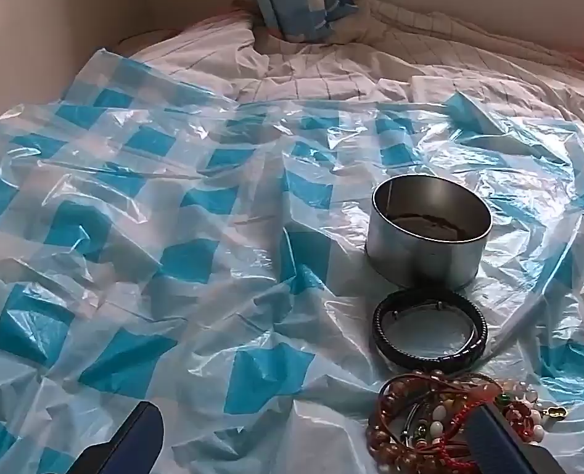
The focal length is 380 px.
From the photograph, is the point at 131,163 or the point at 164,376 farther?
the point at 131,163

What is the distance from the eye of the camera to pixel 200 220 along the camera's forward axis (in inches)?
13.87

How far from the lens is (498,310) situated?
24.6 cm

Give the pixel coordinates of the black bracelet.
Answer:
(430, 330)

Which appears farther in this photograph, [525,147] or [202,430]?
[525,147]

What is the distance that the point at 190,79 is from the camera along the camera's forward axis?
0.63m

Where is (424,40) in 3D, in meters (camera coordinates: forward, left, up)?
(0.893, -0.343, 0.547)

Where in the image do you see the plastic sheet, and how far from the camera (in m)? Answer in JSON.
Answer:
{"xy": [69, 268], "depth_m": 0.273}

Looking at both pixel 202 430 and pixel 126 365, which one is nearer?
pixel 202 430

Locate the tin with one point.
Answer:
(430, 232)

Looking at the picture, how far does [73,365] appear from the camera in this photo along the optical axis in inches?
8.86

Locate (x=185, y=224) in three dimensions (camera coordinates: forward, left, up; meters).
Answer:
(0.352, 0.101, 0.014)

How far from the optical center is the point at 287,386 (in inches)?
8.13

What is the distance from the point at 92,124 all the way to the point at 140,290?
281mm

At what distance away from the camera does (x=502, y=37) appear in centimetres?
88.8

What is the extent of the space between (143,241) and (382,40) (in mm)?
920

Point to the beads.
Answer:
(440,428)

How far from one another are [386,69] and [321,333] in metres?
0.72

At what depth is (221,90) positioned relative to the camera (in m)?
0.67

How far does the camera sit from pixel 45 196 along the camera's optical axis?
29.9cm

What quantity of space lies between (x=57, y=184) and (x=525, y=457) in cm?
39.1
